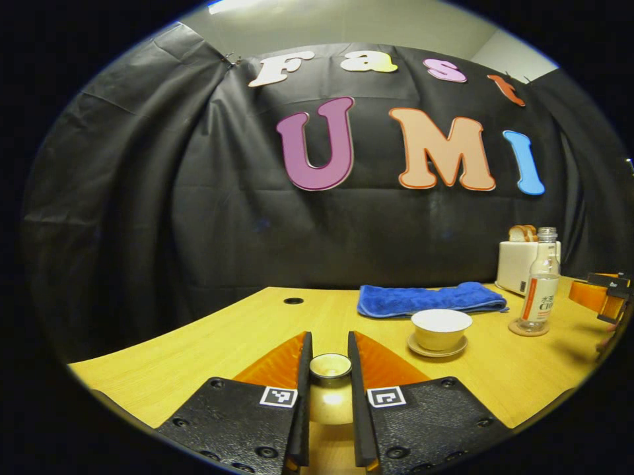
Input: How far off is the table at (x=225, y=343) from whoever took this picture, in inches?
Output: roughly 10.6 inches
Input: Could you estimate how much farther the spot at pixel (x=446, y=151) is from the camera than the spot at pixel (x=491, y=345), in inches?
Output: roughly 12.0 inches
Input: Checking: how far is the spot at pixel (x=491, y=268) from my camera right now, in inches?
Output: roughly 20.0 inches
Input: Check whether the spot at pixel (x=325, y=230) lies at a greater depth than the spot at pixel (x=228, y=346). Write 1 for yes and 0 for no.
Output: 1
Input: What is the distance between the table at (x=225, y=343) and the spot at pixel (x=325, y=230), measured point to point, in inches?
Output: roughly 18.2 inches
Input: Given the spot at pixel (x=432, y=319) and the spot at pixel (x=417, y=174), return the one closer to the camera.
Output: the spot at pixel (x=432, y=319)
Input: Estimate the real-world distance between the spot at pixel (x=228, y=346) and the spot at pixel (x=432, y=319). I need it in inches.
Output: roughly 12.0 inches
